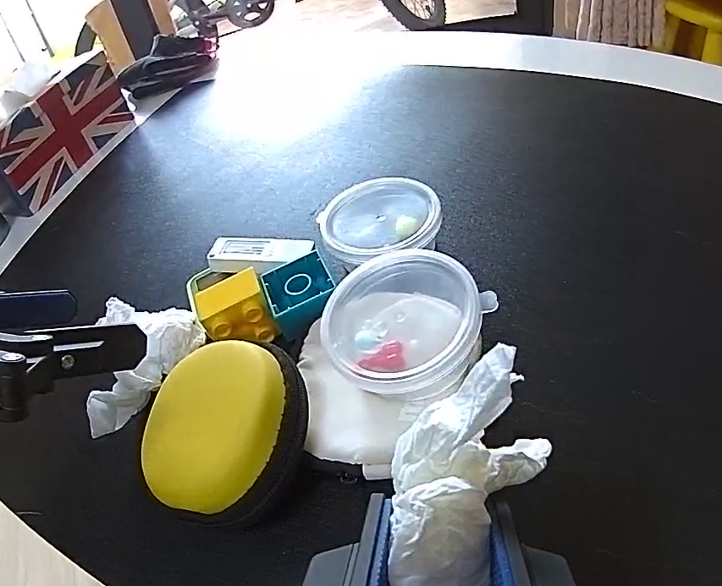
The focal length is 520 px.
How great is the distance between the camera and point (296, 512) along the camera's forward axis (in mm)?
186

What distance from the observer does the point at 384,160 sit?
334 mm

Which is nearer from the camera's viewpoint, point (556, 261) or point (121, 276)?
point (556, 261)

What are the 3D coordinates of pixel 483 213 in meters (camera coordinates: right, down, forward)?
(0.065, -0.044, 0.276)

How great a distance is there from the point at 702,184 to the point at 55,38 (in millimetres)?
3262

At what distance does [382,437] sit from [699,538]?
0.404 ft

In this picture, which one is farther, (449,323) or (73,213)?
(73,213)

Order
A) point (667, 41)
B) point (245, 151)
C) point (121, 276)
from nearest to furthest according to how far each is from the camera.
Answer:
point (121, 276), point (245, 151), point (667, 41)

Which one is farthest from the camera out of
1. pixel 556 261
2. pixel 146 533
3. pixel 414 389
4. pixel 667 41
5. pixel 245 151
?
pixel 667 41

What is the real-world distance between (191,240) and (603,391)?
0.844ft

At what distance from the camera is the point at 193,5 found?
4.659ft

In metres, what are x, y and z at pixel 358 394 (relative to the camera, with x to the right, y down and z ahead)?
(-0.001, 0.039, 0.197)

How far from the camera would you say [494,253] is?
10.01 inches

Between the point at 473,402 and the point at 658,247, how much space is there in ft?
0.600

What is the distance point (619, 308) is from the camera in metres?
0.214

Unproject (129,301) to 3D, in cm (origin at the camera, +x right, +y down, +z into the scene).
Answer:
(-14.3, 0.0, 30.1)

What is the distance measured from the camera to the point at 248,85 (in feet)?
1.620

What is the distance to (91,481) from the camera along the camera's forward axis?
0.718 ft

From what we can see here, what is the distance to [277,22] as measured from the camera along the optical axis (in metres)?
1.582

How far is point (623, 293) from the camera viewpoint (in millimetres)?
220

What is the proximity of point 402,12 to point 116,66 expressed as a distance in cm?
87.5

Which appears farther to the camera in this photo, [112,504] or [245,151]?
[245,151]

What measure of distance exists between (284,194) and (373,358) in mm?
166
